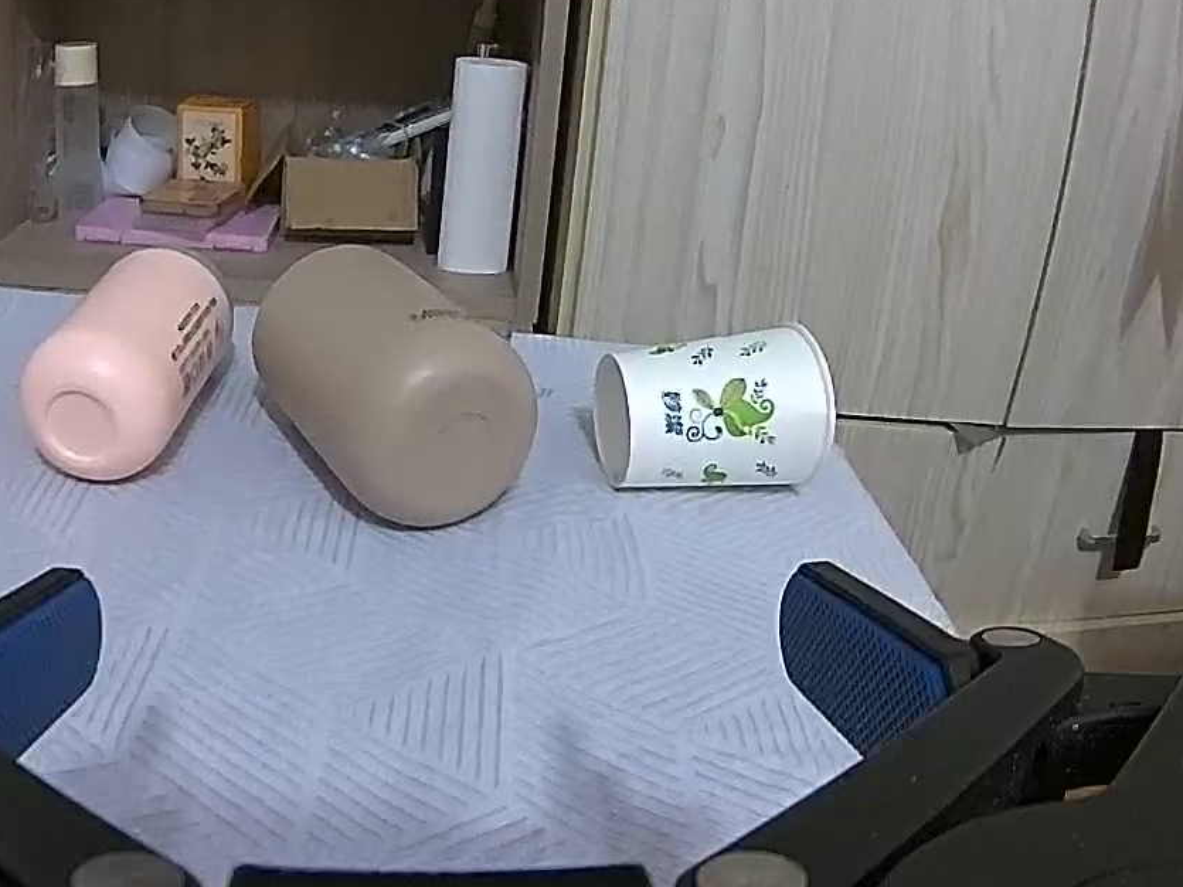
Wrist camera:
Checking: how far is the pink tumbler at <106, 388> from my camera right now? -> 35.8 centimeters.
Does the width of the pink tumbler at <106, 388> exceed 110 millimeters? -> No.
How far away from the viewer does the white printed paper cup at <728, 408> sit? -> 38.6 centimeters.
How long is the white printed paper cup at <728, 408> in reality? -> 9.6 centimeters.
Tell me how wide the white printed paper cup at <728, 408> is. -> 5.7 centimeters.
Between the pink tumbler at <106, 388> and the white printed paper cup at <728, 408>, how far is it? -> 22.8 centimeters.
